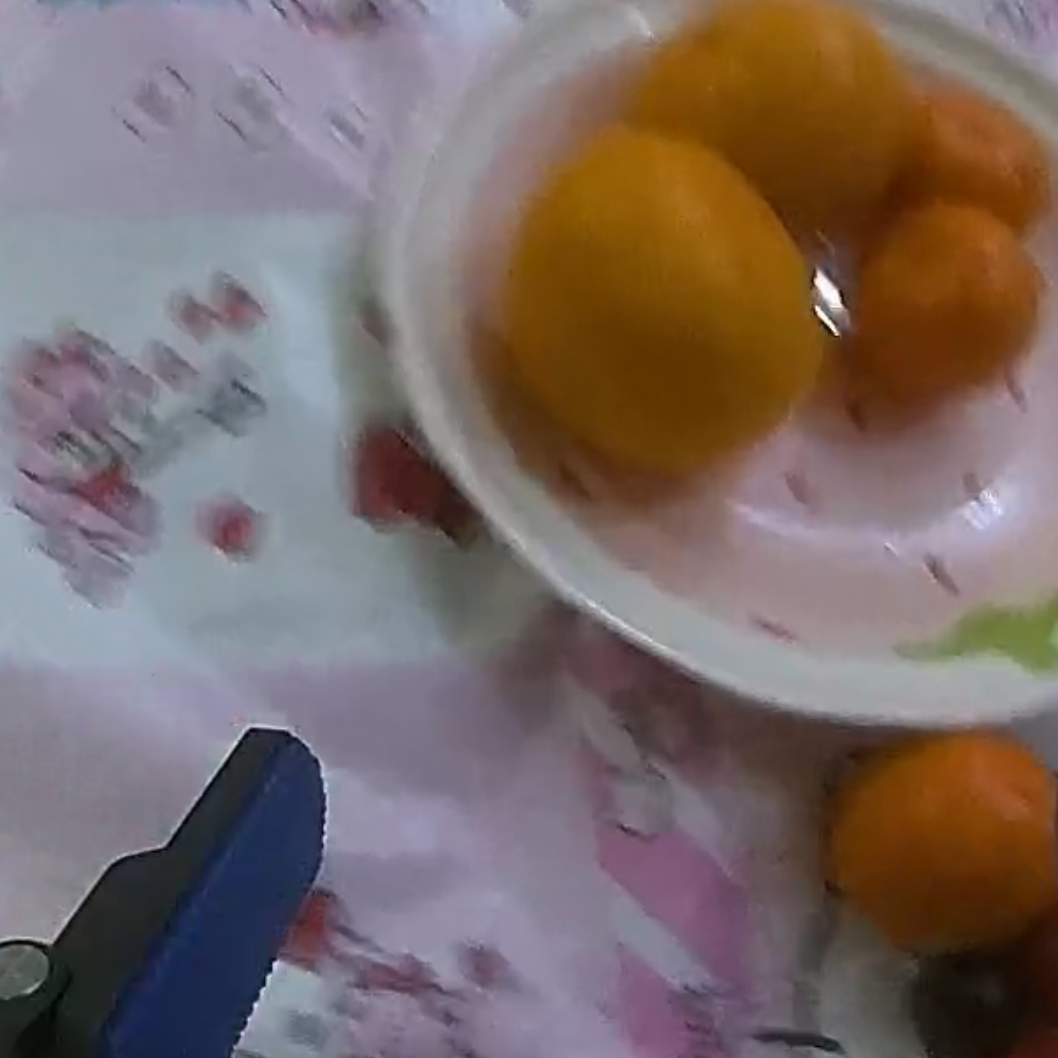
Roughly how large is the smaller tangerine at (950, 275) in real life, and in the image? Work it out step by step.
Physical size ≈ 4.4 cm
Edge pixels: (925, 403), (965, 203)
Size in the image = √((965 − 925)² + (403 − 203)²) = 204 px
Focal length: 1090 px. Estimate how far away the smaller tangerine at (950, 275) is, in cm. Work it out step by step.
Distance from the camera = focal length × physical size ÷ size in the image = 1090 × 4.4 ÷ 204 = 23.5 cm
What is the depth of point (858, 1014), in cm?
18.4
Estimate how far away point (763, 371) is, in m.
0.187
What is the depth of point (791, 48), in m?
0.217
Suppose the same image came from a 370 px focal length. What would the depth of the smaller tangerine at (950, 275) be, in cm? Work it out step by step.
Distance from the camera = focal length × physical size ÷ size in the image = 370 × 4.4 ÷ 204 = 8.0 cm
